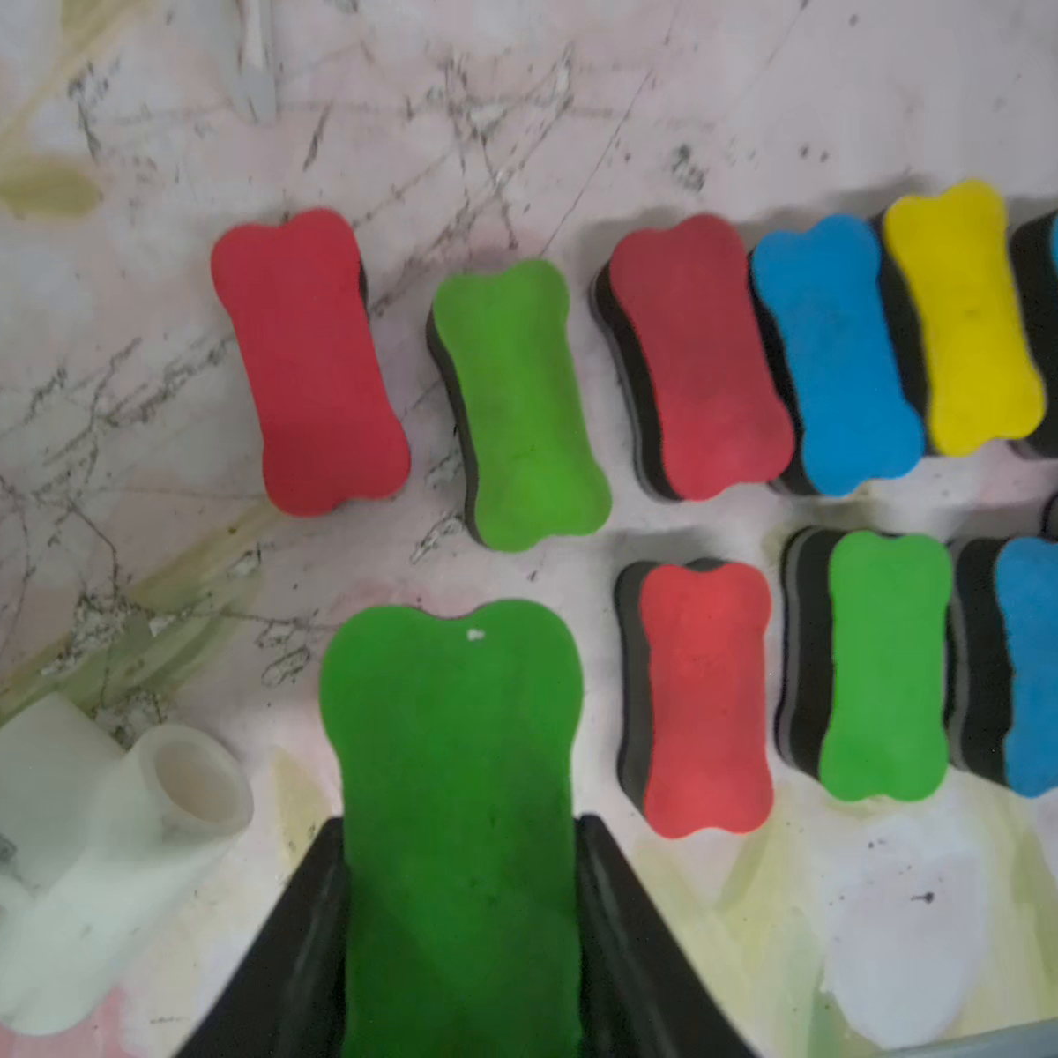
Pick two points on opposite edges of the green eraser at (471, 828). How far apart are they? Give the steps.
True size ≈ 3.1 cm
Edges: (345, 828), (573, 828)
Size in pixels = 573 - 345 = 228 px
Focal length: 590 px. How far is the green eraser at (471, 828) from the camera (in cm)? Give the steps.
Distance from the camera = focal length * true size / size in pixels = 590 * 3.1 / 228 = 8.0 cm
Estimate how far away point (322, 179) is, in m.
0.171
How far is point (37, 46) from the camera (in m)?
0.163
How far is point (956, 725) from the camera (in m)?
0.187
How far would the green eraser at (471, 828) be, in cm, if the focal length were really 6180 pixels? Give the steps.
Distance from the camera = focal length * true size / size in pixels = 6180 * 3.1 / 228 = 84.0 cm
